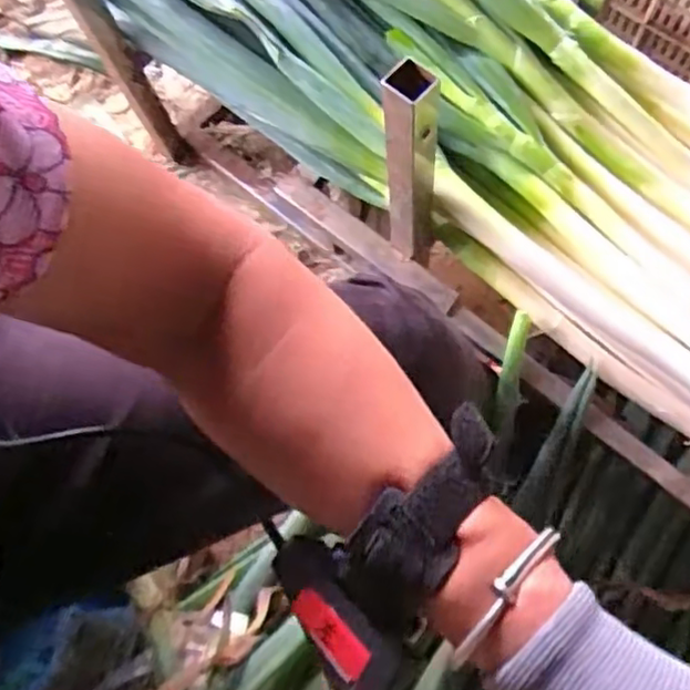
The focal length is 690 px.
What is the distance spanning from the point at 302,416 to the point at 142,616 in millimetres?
444

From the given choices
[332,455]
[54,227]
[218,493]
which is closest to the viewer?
[54,227]

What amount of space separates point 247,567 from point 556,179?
1.444 ft

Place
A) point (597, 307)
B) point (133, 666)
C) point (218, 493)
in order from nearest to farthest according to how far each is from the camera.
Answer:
point (218, 493) → point (597, 307) → point (133, 666)

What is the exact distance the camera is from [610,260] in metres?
0.526

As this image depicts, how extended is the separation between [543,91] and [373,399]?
36.7 centimetres

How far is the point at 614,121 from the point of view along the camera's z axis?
53.4 centimetres

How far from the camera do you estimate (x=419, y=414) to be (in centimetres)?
28.6

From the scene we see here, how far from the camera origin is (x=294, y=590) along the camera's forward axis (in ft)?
1.003

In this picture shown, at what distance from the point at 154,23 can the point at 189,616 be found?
496 mm

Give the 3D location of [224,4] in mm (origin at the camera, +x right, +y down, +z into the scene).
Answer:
(-93, -270, 521)

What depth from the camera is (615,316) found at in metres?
0.515

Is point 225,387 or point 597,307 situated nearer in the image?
point 225,387

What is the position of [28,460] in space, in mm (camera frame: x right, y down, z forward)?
(-158, 53, 403)

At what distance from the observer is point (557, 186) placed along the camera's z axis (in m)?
0.520

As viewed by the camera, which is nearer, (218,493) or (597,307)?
(218,493)

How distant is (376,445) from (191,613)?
0.439 meters

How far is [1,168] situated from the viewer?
0.705ft

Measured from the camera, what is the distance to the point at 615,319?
516mm

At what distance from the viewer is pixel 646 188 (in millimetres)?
530

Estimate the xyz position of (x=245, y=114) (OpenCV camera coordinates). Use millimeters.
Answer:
(-88, -214, 619)

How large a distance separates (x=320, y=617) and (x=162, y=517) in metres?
0.149

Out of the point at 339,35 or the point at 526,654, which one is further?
the point at 339,35
